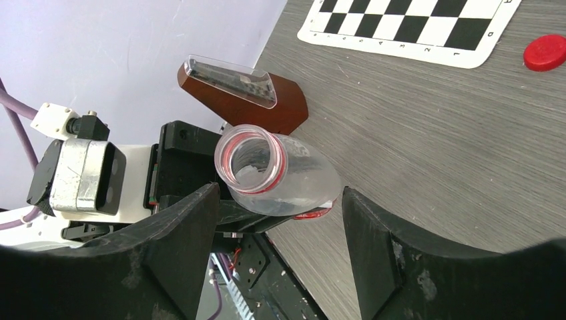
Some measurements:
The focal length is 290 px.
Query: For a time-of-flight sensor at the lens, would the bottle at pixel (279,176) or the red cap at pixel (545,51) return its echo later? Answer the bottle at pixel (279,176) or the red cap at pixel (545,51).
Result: the red cap
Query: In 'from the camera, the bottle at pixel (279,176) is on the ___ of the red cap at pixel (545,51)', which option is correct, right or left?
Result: left
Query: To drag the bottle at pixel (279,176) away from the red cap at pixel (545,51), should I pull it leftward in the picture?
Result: yes
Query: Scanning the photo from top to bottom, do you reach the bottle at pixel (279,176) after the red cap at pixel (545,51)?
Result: yes
